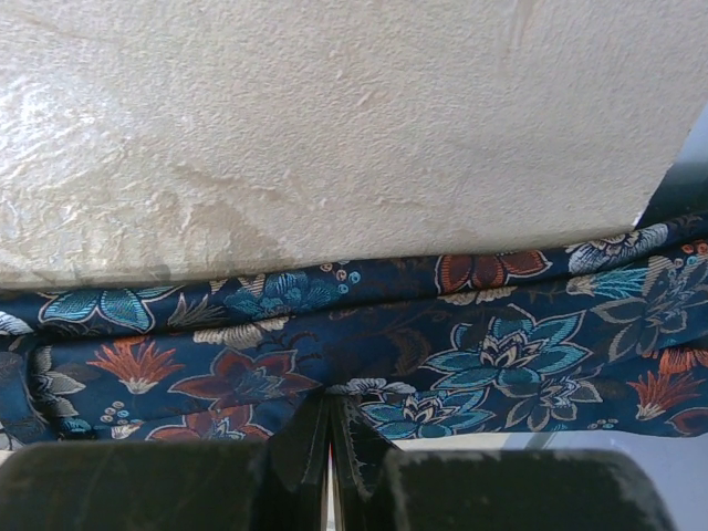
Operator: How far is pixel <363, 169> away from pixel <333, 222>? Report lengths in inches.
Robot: Close to 0.6 in.
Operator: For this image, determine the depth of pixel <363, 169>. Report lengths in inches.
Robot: Roughly 4.1 in from the viewpoint.
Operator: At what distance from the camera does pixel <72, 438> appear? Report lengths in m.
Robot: Maybe 0.132 m.
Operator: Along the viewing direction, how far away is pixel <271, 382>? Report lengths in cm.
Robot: Its depth is about 12.6 cm.
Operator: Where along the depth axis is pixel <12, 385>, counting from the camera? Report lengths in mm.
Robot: Pixel <12, 385> sits about 116 mm away.
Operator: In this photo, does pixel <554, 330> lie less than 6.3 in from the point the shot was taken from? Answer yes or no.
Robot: Yes
